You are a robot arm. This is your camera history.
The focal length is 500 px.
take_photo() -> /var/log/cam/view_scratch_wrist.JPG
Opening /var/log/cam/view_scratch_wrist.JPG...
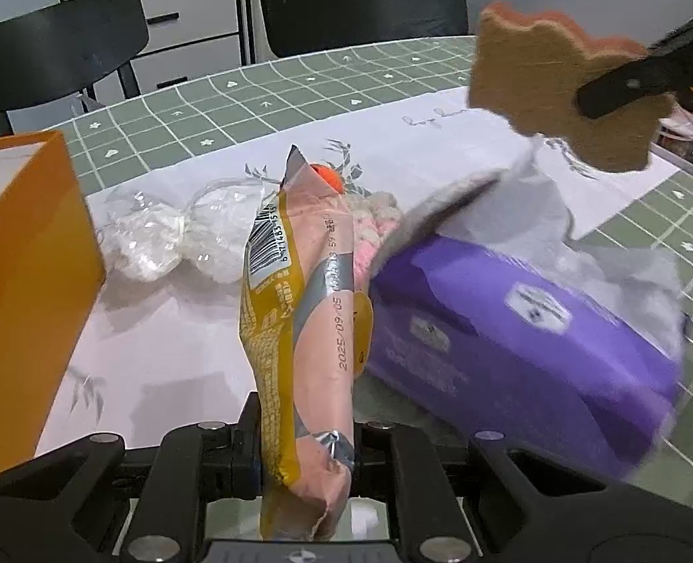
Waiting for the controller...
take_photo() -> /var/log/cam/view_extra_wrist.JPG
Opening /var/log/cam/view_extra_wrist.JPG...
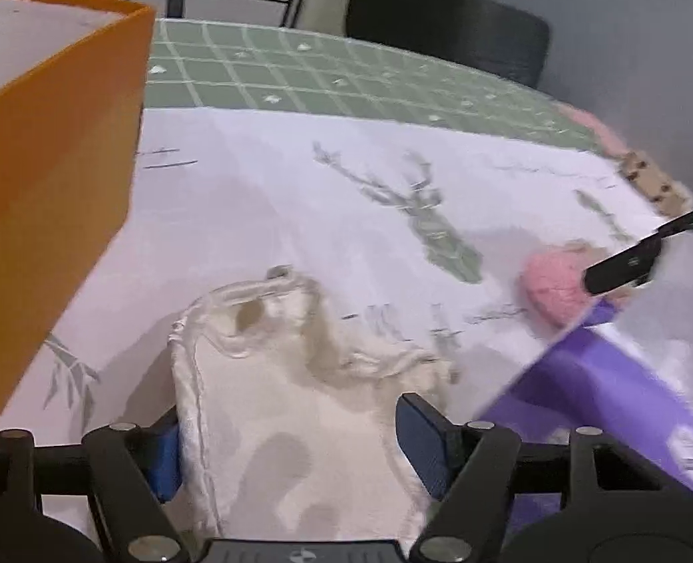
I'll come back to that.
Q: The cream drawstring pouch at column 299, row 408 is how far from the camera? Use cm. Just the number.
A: 18.8
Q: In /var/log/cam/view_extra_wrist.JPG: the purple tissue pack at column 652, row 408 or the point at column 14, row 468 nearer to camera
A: point at column 14, row 468
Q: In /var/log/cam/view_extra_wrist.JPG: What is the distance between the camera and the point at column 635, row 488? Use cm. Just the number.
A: 7.5
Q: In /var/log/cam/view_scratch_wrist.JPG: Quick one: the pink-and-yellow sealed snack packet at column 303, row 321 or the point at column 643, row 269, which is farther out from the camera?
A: point at column 643, row 269
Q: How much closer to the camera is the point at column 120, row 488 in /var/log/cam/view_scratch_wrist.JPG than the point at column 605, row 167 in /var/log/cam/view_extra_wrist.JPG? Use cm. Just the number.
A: 56.6
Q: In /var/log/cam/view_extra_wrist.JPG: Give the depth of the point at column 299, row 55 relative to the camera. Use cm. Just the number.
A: 50.0
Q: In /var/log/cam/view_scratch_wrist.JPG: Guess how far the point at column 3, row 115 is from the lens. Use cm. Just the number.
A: 75.5
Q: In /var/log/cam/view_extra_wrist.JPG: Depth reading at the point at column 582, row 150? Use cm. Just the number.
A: 65.1
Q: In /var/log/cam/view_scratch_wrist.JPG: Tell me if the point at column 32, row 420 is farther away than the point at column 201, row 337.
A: nope
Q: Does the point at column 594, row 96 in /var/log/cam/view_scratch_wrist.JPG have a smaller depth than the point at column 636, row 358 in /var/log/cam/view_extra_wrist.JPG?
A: nope
